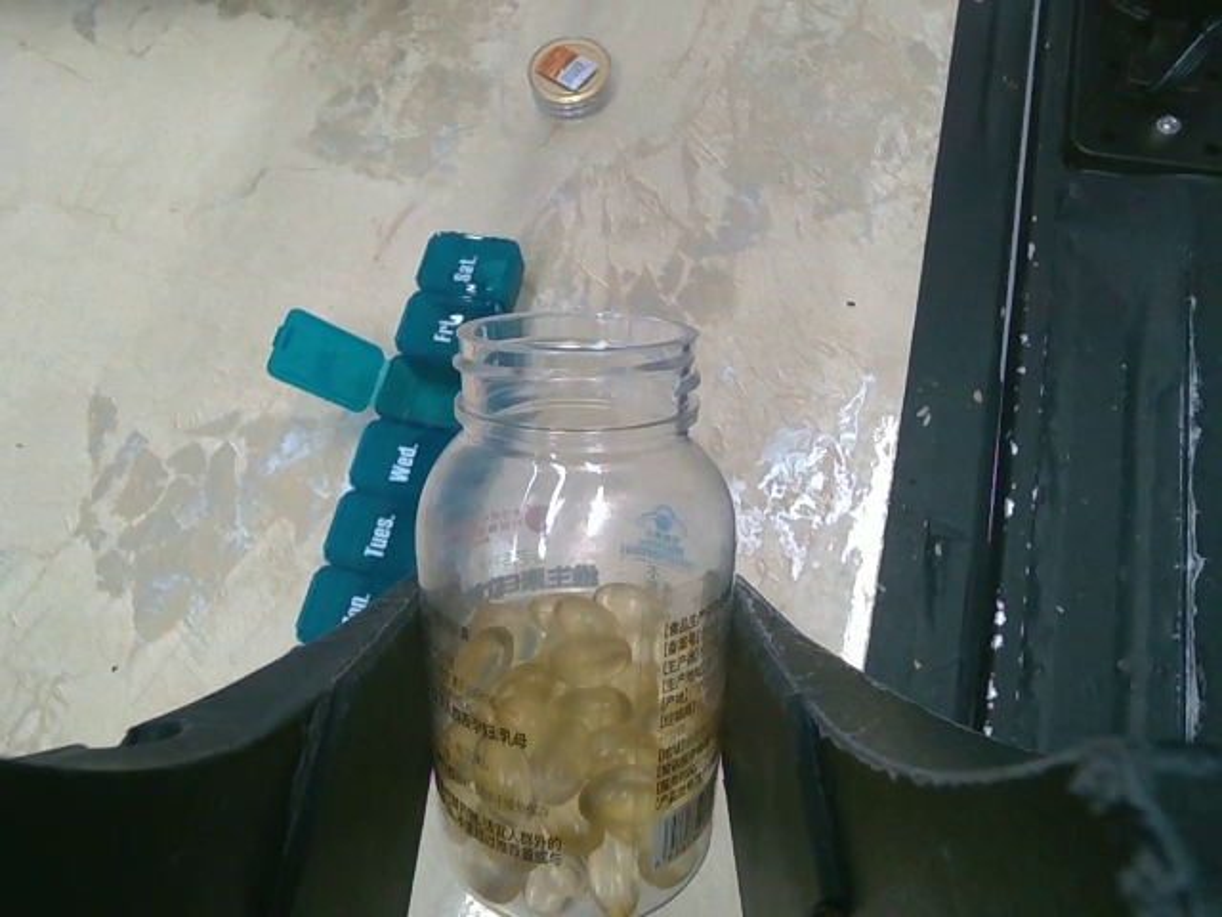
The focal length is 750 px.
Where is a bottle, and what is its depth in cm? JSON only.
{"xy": [575, 526], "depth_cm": 10.4}
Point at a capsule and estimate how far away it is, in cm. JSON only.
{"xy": [583, 660], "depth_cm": 10.4}
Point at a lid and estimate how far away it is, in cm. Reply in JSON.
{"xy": [325, 362], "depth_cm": 27.7}
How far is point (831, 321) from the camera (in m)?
0.308
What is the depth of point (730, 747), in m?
0.119
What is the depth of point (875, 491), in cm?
28.3
